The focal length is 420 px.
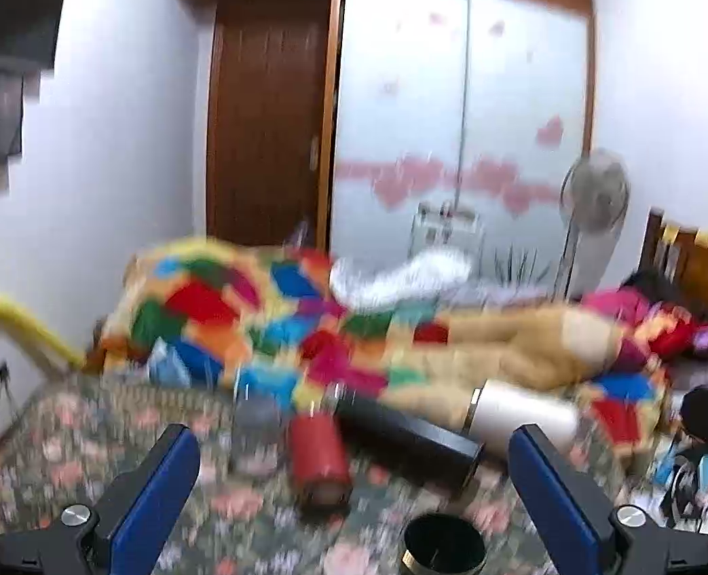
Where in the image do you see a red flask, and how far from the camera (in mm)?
[316,461], 397 mm

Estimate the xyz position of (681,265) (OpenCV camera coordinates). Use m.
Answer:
(1.281, -0.111, 1.268)

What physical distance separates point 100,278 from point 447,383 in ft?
5.498

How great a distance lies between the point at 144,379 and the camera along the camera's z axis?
73.0 cm

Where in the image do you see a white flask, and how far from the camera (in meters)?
[521,413], 0.450 meters

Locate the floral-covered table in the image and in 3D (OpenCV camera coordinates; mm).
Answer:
[230, 563], at (-119, 261, 322)

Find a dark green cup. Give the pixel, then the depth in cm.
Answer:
(440, 560), 30.6 cm

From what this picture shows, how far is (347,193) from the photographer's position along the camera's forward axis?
228.4cm

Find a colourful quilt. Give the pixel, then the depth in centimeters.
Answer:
(285,314), 106.6 centimeters

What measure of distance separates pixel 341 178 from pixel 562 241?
1.351 metres

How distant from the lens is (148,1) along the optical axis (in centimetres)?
167.1

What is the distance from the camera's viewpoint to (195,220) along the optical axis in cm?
293.3

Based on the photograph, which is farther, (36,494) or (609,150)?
(609,150)

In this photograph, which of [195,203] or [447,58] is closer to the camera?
[447,58]

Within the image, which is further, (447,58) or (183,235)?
(183,235)

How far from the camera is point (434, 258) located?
126.9 cm

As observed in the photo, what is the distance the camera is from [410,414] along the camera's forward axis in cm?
47.0

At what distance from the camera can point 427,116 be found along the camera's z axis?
6.987 feet

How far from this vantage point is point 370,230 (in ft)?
7.673

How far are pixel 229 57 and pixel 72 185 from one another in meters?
1.680

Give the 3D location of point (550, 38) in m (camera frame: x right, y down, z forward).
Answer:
(1.134, -1.469, 1.917)

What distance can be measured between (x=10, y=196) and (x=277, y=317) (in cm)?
105.1

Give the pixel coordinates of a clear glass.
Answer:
[256,436]
